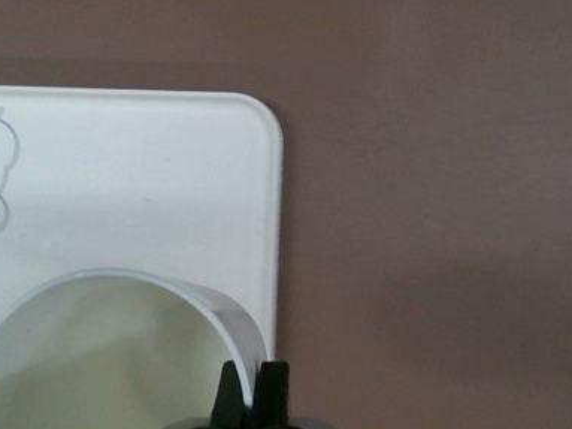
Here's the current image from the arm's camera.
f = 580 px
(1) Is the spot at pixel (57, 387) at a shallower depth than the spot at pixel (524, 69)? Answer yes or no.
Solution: Yes
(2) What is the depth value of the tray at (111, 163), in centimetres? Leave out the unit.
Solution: 39.4
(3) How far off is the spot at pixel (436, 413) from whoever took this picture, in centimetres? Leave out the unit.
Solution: 39.0
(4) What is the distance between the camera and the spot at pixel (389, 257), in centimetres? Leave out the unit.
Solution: 38.8
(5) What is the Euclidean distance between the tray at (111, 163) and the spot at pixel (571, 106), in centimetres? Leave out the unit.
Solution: 31.1
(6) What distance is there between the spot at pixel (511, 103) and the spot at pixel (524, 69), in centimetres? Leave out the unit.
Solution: 2.5
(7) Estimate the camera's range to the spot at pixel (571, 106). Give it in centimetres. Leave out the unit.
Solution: 37.6
